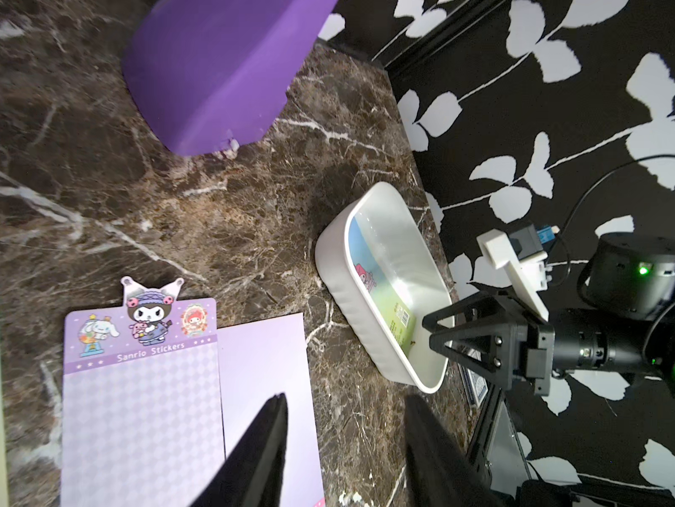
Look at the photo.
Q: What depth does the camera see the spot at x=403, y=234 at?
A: 45 cm.
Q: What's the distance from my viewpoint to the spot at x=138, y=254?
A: 22 cm.
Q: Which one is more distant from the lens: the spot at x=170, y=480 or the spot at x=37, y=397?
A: The spot at x=170, y=480.
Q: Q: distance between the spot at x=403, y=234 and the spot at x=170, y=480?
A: 38 cm.
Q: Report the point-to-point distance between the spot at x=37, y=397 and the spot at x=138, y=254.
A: 9 cm.
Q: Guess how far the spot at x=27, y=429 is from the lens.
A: 16 cm.
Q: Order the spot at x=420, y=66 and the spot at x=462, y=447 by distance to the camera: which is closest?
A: The spot at x=462, y=447.
